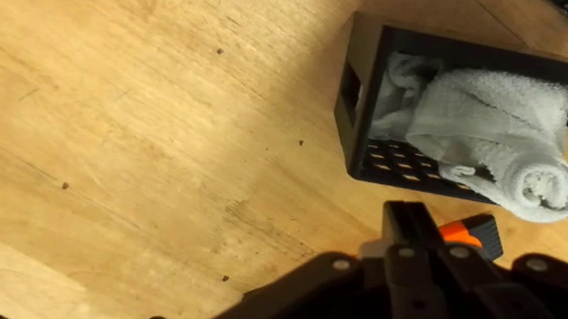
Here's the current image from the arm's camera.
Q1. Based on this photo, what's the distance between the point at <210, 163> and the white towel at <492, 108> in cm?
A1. 22.7 centimetres.

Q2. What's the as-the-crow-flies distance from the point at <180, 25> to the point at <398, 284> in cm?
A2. 29.1 centimetres.

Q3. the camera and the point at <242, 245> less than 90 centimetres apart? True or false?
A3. True.

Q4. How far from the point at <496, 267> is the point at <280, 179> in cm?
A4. 27.1 centimetres.

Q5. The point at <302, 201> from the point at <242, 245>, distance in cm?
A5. 6.7 centimetres.

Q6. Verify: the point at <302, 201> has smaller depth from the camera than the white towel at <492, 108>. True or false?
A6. False.

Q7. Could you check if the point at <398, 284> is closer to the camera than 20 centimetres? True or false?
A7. True.

